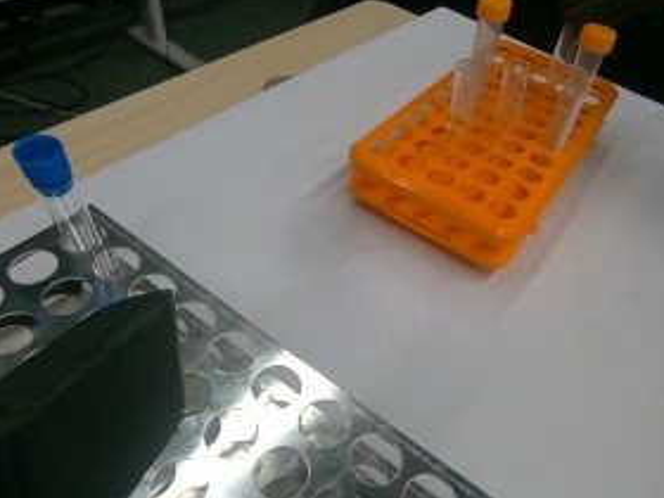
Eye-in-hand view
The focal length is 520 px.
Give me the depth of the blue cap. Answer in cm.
about 18.7 cm
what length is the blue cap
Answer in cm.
about 2.2 cm
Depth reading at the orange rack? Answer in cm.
about 33.2 cm
